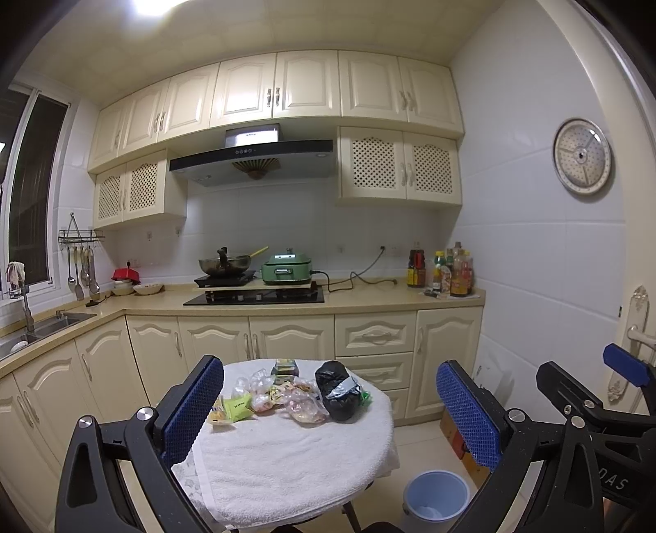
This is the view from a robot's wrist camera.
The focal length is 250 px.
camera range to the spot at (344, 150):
125.6 centimetres
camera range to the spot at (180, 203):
145.8 centimetres
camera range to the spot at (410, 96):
111.5 centimetres
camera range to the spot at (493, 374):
92.8 centimetres
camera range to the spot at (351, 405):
48.9 centimetres
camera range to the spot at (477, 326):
121.0 centimetres
